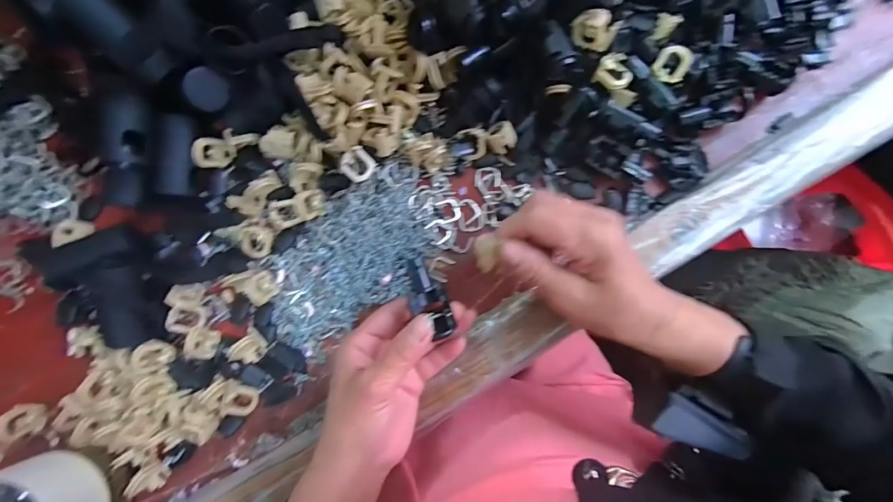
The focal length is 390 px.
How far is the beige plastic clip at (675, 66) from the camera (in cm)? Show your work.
Opposite edges: (683, 45), (662, 82)
Real size ~ 3.2 cm
Size in pixels = sqrt((683 - 662)**2 + (82 - 45)**2) = 43 px
Depth = focal length * real size / size in pixels = 390 * 3.2 / 43 = 29.0 cm
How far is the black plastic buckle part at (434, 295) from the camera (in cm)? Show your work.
Opposite edges: (409, 259), (446, 338)
Real size ~ 5.6 cm
Size in pixels = sqrt((446 - 409)**2 + (338 - 259)**2) = 87 px
Depth = focal length * real size / size in pixels = 390 * 5.6 / 87 = 25.1 cm
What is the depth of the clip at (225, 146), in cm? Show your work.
Opposite edges: (191, 158), (260, 136)
Real size ~ 5.7 cm
Size in pixels = sqrt((260 - 191)**2 + (158 - 136)**2) = 72 px
Depth = focal length * real size / size in pixels = 390 * 5.7 / 72 = 30.9 cm
